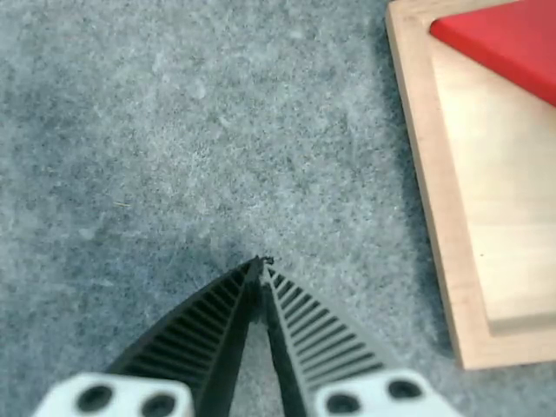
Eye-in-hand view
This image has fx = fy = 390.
Q1. I want to know how far the spot at [402, 347] is from the spot at [468, 109]. Use inches.
A1. Approx. 3.2 inches

Q2. How much distance lies between the spot at [453, 171] and the spot at [231, 106], point to point in inches?
A2. Approx. 3.1 inches

Q3. Need depth of the spot at [497, 347] from the camera. Use inches.
A3. Approx. 4.5 inches

Q4. So how far away from us is the spot at [510, 247] in this picture in inches?
A4. Approx. 4.9 inches

Q5. What depth does the camera see the spot at [453, 171] at in inches?
A5. Approx. 4.9 inches

Q6. Find the distance between the spot at [468, 109] and the camera. Use inches.
A6. Approx. 5.1 inches

Q7. camera to the spot at [402, 347] distance pls
Use inches.
A7. Approx. 5.0 inches

Q8. Can you estimate how far the spot at [153, 181] is from the spot at [510, 247] in inches?
A8. Approx. 4.8 inches

